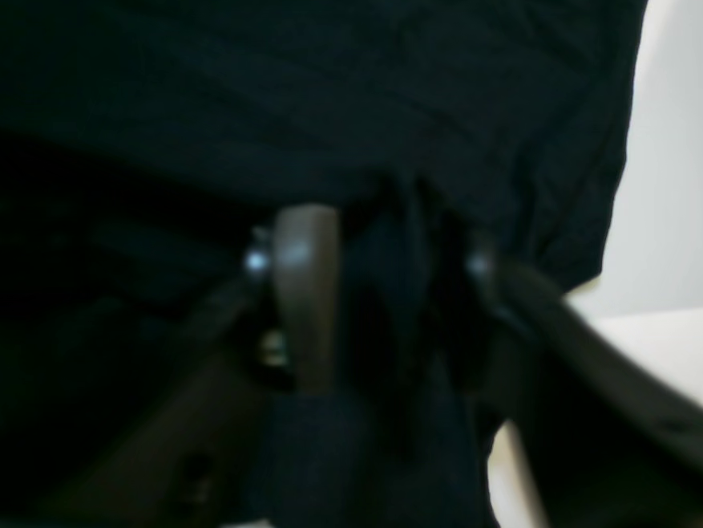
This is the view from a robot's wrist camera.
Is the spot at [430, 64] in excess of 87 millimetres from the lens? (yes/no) Yes
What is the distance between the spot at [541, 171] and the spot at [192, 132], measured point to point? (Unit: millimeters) I get 142 millimetres.
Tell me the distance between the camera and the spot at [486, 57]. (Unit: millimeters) 187 millimetres or so.
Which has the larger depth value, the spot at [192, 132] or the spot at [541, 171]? The spot at [541, 171], I'd say.
